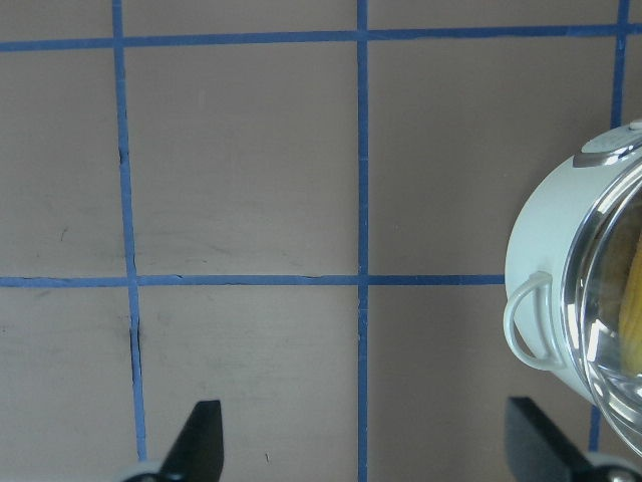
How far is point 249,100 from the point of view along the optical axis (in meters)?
0.457

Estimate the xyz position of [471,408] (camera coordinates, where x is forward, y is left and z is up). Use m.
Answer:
(0.482, -0.152, -0.175)

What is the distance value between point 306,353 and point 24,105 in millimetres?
383

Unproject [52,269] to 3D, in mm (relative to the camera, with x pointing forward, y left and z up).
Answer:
(487, 287, -31)

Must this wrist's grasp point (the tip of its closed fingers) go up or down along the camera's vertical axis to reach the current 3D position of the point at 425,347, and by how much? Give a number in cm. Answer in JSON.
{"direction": "down", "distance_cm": 5.2}

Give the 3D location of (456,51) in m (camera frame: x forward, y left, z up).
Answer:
(0.443, -0.126, 0.180)

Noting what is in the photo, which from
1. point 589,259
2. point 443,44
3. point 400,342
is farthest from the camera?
point 400,342

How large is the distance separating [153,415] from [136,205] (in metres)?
0.226

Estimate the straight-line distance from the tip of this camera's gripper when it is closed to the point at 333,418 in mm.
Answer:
355

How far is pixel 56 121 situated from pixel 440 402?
0.488 meters

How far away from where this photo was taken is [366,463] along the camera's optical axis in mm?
495

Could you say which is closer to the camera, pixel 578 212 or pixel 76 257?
pixel 578 212

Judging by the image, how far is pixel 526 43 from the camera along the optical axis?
439mm

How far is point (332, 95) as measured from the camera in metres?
0.453

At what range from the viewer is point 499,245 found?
0.462 m

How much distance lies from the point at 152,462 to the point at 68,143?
0.350 meters

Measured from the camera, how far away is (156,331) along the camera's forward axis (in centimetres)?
48.9

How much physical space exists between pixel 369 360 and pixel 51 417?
0.354m

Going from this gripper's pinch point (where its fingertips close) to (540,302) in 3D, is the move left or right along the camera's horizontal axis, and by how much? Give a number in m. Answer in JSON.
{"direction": "right", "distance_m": 0.151}

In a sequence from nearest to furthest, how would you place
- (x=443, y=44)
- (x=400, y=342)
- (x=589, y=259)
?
(x=589, y=259) < (x=443, y=44) < (x=400, y=342)

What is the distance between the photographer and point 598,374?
13.34 inches

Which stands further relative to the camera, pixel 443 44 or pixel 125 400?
pixel 125 400

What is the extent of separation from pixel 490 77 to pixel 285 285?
28.6cm

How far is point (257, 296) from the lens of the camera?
480 millimetres

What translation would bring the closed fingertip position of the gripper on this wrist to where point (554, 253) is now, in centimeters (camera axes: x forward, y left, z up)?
(18.5, -15.9, 4.9)

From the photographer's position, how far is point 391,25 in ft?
1.453

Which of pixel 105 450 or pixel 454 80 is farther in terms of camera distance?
pixel 105 450
